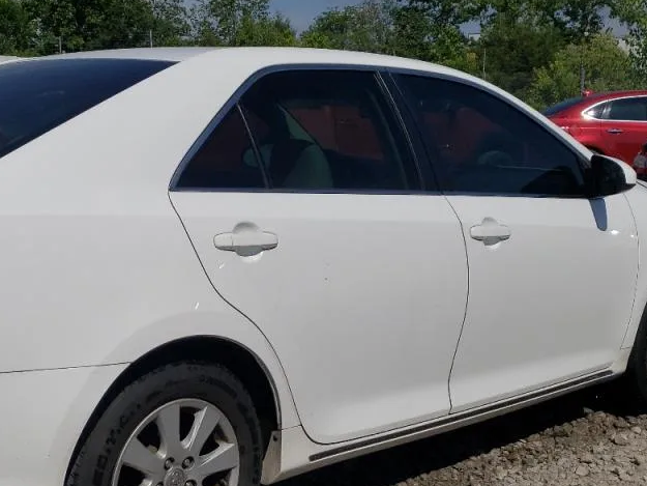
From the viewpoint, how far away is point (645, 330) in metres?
4.87

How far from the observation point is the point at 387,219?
353 cm

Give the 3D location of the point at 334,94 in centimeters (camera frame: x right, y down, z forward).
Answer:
(3, -49, 369)

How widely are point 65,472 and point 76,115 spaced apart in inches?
37.9

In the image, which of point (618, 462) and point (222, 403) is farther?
point (618, 462)

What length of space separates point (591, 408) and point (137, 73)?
3.03 metres

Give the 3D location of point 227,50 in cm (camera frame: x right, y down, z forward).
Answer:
(-30, -60, 342)

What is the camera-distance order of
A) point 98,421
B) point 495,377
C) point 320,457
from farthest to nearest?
point 495,377 → point 320,457 → point 98,421

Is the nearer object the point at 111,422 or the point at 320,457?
the point at 111,422

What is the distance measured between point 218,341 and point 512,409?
1580 millimetres

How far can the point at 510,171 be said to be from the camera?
13.9 ft

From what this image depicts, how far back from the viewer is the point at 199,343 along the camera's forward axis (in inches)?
116

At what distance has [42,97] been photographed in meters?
3.14

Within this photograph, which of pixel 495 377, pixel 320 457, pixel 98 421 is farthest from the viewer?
pixel 495 377

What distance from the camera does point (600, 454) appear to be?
15.2 ft

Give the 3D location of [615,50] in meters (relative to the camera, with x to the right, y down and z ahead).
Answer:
(12.39, -8.20, 49.10)

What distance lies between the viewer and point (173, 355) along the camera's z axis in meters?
2.89

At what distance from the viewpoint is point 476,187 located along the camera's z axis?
4.01m

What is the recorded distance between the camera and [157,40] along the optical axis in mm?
62224

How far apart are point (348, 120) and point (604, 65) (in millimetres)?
40427

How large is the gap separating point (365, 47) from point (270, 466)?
5944 centimetres

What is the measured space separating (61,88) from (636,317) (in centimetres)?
274

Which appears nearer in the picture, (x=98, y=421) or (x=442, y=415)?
(x=98, y=421)
